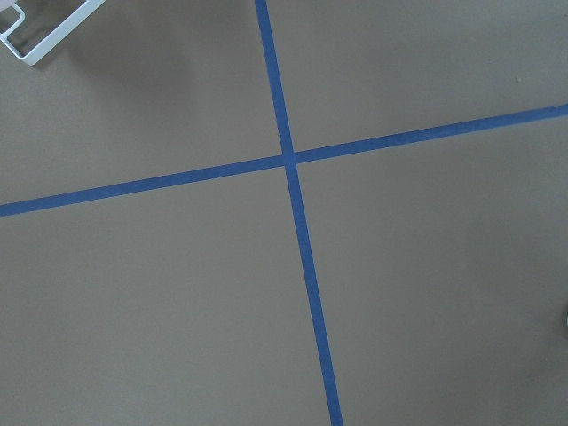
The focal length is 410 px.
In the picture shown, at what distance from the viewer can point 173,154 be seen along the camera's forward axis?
0.354 metres

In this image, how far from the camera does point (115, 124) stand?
13.94 inches

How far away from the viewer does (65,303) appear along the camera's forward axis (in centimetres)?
35.3

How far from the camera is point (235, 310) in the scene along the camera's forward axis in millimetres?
353

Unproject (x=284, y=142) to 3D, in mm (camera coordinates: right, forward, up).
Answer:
(0, 354, 63)

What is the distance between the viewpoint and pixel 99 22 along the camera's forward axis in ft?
1.164

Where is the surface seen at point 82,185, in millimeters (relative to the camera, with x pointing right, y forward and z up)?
(-173, 354, 25)

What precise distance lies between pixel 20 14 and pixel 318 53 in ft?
0.845

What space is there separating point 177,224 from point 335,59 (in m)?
0.195

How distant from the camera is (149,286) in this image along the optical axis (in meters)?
0.353

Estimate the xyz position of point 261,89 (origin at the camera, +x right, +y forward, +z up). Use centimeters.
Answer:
(-2.0, 35.4, 10.8)

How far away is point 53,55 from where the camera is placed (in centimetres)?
35.5

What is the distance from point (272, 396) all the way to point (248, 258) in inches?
4.70

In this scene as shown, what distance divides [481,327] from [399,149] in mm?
167

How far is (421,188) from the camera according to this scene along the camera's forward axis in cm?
35.4

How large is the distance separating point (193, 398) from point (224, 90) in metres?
0.266

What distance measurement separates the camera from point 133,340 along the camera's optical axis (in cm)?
35.3

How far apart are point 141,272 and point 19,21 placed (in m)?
0.239
